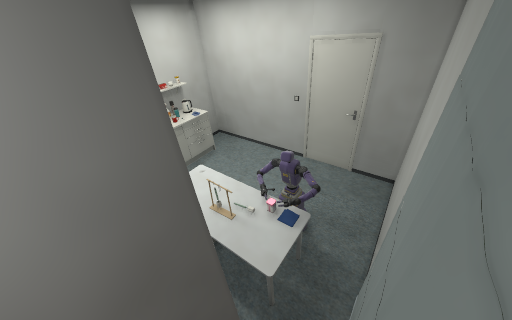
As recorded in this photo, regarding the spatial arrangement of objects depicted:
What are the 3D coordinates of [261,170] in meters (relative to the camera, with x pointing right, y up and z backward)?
(0.062, -0.119, -2.303)

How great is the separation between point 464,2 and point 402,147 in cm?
161.2

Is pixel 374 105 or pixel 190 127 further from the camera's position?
pixel 190 127

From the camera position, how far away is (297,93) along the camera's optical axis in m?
3.397

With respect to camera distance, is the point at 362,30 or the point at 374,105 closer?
the point at 362,30

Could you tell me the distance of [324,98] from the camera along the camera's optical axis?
316.6 cm

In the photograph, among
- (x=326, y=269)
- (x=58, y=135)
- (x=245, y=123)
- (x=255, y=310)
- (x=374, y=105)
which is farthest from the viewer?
(x=245, y=123)

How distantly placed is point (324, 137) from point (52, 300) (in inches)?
138.62

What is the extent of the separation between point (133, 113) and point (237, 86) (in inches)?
150.08

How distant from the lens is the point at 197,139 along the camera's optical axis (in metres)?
4.001

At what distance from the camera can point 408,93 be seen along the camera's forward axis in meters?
2.503

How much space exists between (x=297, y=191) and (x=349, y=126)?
59.83 inches

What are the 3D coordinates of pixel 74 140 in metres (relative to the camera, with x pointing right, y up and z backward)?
(-0.420, 0.045, -0.469)

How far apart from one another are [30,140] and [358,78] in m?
3.165

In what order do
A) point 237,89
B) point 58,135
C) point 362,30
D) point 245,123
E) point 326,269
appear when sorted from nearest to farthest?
1. point 58,135
2. point 326,269
3. point 362,30
4. point 237,89
5. point 245,123

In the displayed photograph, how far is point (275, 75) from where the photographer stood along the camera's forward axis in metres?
3.475

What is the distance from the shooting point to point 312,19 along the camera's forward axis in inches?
107.28

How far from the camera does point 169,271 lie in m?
0.835

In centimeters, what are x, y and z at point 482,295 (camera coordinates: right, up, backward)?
(21.1, -12.6, -18.9)

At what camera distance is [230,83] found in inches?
164.81

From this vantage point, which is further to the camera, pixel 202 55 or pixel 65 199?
pixel 202 55

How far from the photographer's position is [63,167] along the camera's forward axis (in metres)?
0.467

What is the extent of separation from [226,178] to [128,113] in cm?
194.4
